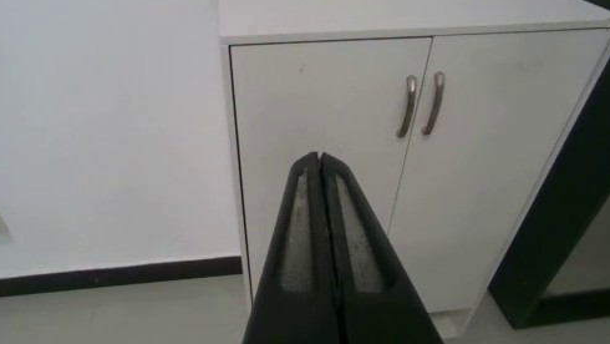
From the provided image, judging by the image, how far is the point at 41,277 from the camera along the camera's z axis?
0.901 metres

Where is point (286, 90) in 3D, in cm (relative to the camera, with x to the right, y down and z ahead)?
(-2.0, -8.8, 44.1)

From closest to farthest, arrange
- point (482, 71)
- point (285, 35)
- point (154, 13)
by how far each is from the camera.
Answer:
1. point (285, 35)
2. point (482, 71)
3. point (154, 13)

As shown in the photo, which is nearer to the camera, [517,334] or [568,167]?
[568,167]

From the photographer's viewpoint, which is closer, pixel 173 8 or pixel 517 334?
pixel 173 8

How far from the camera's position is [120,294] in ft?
3.090

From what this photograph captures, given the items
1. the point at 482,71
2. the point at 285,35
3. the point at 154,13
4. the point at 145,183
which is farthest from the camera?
the point at 145,183

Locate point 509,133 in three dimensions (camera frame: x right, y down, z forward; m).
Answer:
(0.273, -0.050, 0.555)

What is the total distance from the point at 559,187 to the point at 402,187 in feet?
1.209

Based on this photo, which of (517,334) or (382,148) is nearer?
(382,148)

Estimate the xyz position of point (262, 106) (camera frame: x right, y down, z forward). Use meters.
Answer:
(-0.047, -0.071, 0.445)

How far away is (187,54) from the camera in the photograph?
2.162 ft

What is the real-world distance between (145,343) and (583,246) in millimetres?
895

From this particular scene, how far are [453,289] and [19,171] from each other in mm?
849

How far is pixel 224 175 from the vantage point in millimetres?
821

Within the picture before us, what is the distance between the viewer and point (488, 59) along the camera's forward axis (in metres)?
0.477

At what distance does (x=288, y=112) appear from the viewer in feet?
1.503

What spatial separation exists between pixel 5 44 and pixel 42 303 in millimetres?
616

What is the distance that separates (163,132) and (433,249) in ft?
1.701

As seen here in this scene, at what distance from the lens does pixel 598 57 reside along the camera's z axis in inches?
19.99

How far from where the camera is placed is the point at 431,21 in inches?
17.59

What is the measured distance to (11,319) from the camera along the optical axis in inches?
34.71

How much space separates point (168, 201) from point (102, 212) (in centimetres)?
13.9
